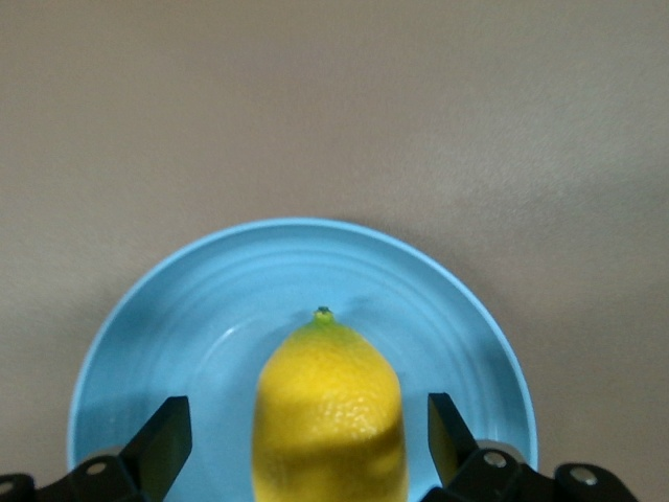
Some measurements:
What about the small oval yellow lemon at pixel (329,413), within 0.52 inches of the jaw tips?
no
